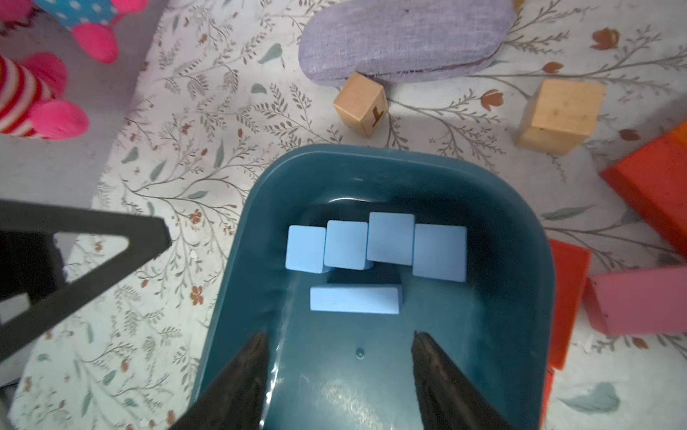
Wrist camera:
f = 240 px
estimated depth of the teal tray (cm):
14.8
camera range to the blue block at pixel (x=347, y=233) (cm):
16.5
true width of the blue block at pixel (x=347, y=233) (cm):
2.9
